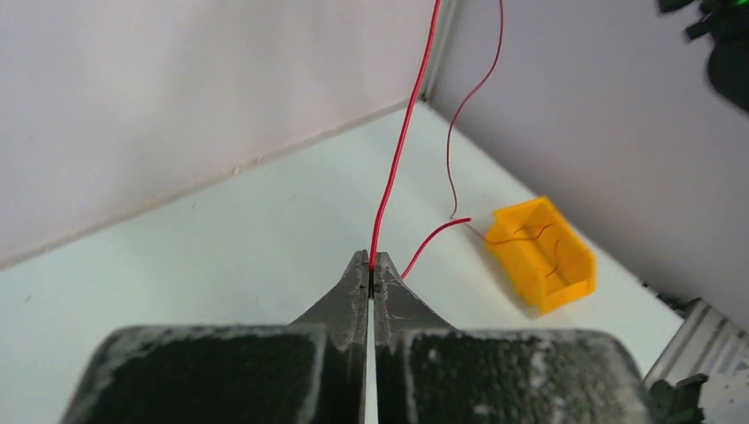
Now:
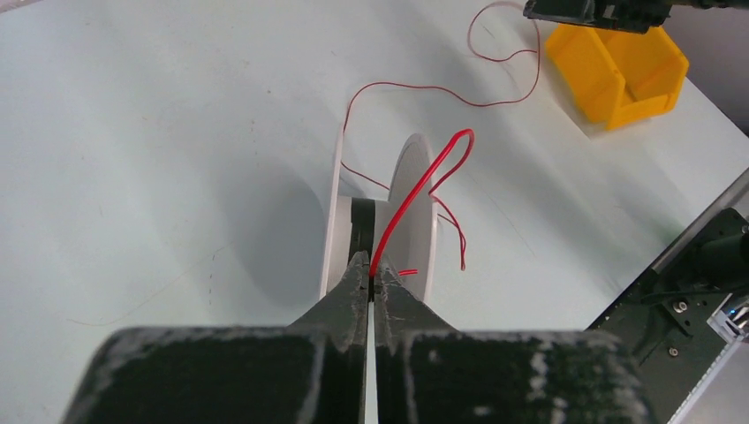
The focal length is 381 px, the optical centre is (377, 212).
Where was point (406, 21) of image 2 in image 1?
[372, 226]
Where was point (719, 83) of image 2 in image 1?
[637, 260]
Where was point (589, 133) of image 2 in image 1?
[530, 315]
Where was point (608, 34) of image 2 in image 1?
[536, 228]
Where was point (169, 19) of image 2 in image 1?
[184, 236]
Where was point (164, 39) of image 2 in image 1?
[178, 253]
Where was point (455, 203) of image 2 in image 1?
hidden
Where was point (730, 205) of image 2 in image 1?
[664, 374]
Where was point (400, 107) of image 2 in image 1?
hidden
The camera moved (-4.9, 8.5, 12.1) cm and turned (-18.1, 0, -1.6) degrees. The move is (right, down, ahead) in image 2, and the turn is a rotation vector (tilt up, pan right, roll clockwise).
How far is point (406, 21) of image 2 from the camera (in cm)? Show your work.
In image 1: (372, 226)
Lens distortion: small
Corrected for the turn = (372, 226) rotated by (18.1, 0, 1.6) degrees = (373, 103)
Parallax in y = 103 - 21 = 82 px
Pixels from centre = 103 - 212 = -109 px
Depth = (focal length × move down - pixels from centre × move ahead) / parallax = (381 × 8.5 - (-109) × 12.1) / 82 = (3238.5 - (-1318.9)) / 82 = 4557.4 / 82 = 55.6 cm
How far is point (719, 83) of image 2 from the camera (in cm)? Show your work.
In image 1: (637, 260)
Lens distortion: small
Corrected for the turn = (637, 260) rotated by (18.1, 0, 1.6) degrees = (639, 146)
Parallax in x = 639 - 719 = -80 px
Pixels from centre = 639 - 377 = 262 px
Depth = (focal length × move right - pixels from centre × move ahead) / parallax = (381 × (-4.9) - 262 × 12.1) / (-80) = (-1866.9 - 3170.2) / (-80) = -5037.1 / (-80) = 63.0 cm
